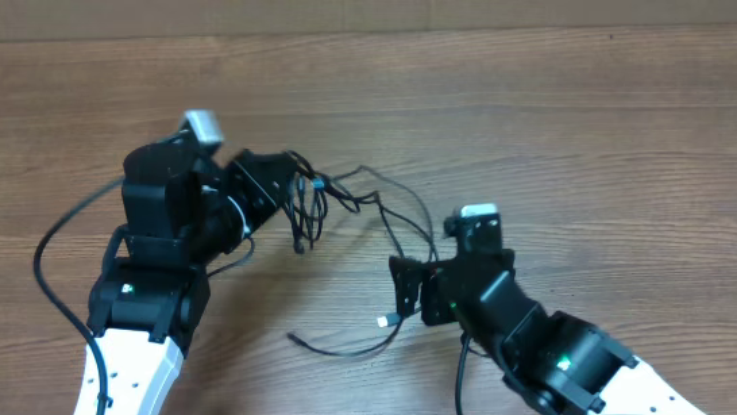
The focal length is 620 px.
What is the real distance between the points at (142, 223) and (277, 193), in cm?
14.2
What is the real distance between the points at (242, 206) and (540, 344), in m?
0.312
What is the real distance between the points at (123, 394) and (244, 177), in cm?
23.7
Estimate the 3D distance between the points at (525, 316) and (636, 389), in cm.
10.5
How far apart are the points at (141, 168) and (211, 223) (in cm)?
9.2
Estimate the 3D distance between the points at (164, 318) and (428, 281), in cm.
27.2
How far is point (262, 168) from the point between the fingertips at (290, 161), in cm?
3.8
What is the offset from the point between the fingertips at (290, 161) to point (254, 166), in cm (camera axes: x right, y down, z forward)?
-2.3, 1.8, -9.8
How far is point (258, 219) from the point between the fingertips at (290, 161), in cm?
10.3
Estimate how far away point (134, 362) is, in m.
0.465
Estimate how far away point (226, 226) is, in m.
0.589
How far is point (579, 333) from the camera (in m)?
0.522
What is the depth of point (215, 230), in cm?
58.3
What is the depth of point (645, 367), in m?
0.495
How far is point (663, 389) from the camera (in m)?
0.483
